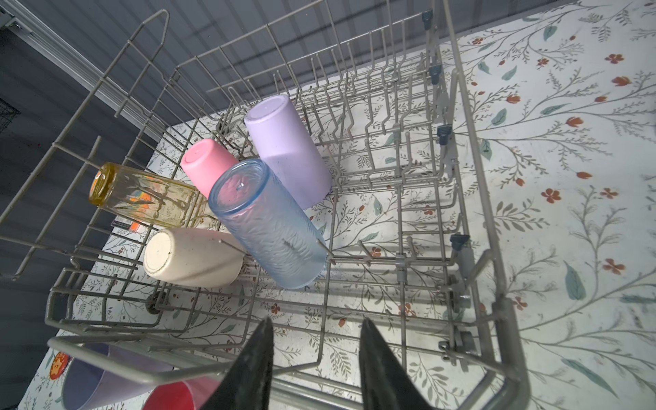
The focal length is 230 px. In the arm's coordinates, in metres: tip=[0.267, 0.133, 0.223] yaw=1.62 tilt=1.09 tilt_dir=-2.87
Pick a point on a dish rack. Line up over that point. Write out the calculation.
Dish rack: pixel (436, 332)
Spot straight below the gripper: (388, 348)
Offset right in the image ≈ 0.053 m
Offset up in the image ≈ 0.013 m
Image right, in the arm's axes = (cos(yaw), sin(yaw)) = (cos(1.62), sin(1.62)) = (-0.049, 0.999)
Image up, in the arm's axes = (-sin(yaw), cos(yaw)) = (-0.999, -0.049)
Move = offset right * image right + offset up * image up = 0.053 * (-0.049, 0.999) + 0.013 * (-0.999, -0.049) = (-0.016, 0.052) m
Target = tip + move = (0.267, 0.133) + (-0.016, 0.052) = (0.251, 0.185) m
Length of the move = sqrt((-0.016)^2 + 0.052^2) = 0.054 m
Lined up before moving (within 0.02 m)? 0.054 >= 0.02, so no
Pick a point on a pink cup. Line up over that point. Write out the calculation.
Pink cup: pixel (208, 160)
Spot straight below the gripper: (388, 348)
Offset right in the image ≈ -0.191 m
Offset up in the image ≈ 0.215 m
Image right, in the arm's axes = (cos(yaw), sin(yaw)) = (cos(1.62), sin(1.62)) = (-0.049, 0.999)
Image up, in the arm's axes = (-sin(yaw), cos(yaw)) = (-0.999, -0.049)
Move = offset right * image right + offset up * image up = -0.191 * (-0.049, 0.999) + 0.215 * (-0.999, -0.049) = (-0.205, -0.201) m
Target = tip + move = (0.267, 0.133) + (-0.205, -0.201) = (0.062, -0.068) m
Length of the move = sqrt((-0.205)^2 + (-0.201)^2) = 0.287 m
Lined up before moving (within 0.02 m)? 0.287 >= 0.02, so no
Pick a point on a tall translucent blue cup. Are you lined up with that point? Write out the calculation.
Tall translucent blue cup: pixel (254, 205)
Spot straight below the gripper: (388, 348)
Offset right in the image ≈ -0.072 m
Offset up in the image ≈ 0.097 m
Image right, in the arm's axes = (cos(yaw), sin(yaw)) = (cos(1.62), sin(1.62)) = (-0.049, 0.999)
Image up, in the arm's axes = (-sin(yaw), cos(yaw)) = (-0.999, -0.049)
Move = offset right * image right + offset up * image up = -0.072 * (-0.049, 0.999) + 0.097 * (-0.999, -0.049) = (-0.093, -0.077) m
Target = tip + move = (0.267, 0.133) + (-0.093, -0.077) = (0.174, 0.056) m
Length of the move = sqrt((-0.093)^2 + (-0.077)^2) = 0.121 m
Lined up (within 0.02 m)? 0.121 >= 0.02, so no
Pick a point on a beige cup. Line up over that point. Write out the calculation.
Beige cup: pixel (190, 257)
Spot straight below the gripper: (388, 348)
Offset right in the image ≈ -0.198 m
Offset up in the image ≈ 0.089 m
Image right, in the arm's axes = (cos(yaw), sin(yaw)) = (cos(1.62), sin(1.62)) = (-0.049, 0.999)
Image up, in the arm's axes = (-sin(yaw), cos(yaw)) = (-0.999, -0.049)
Move = offset right * image right + offset up * image up = -0.198 * (-0.049, 0.999) + 0.089 * (-0.999, -0.049) = (-0.079, -0.202) m
Target = tip + move = (0.267, 0.133) + (-0.079, -0.202) = (0.188, -0.069) m
Length of the move = sqrt((-0.079)^2 + (-0.202)^2) = 0.217 m
Lined up before moving (within 0.02 m)? 0.217 >= 0.02, so no
